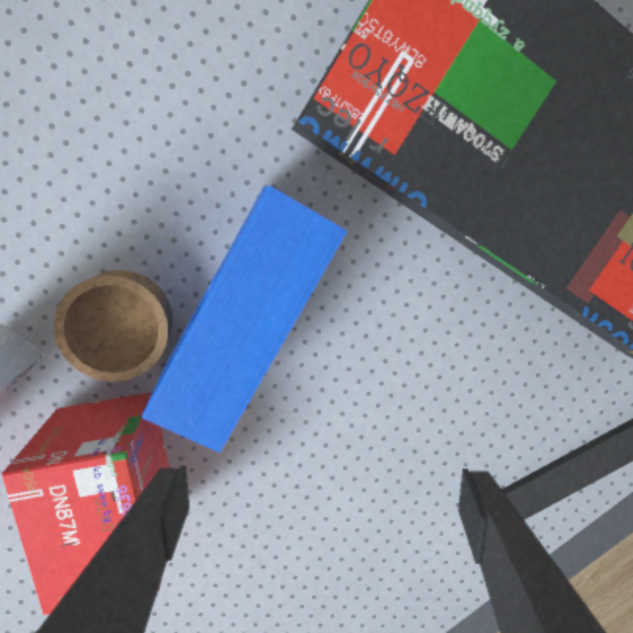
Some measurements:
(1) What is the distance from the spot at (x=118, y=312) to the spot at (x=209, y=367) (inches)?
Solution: 3 inches
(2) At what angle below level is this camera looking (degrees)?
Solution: 74°
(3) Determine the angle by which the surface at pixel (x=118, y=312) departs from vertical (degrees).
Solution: 90°
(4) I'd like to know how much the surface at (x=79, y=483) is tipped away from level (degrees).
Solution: 0°
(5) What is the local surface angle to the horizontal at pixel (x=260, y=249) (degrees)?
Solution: 0°
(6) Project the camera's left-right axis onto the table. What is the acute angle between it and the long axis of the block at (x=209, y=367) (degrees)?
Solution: 60°
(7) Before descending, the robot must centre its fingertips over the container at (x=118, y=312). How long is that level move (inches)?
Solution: 3 inches
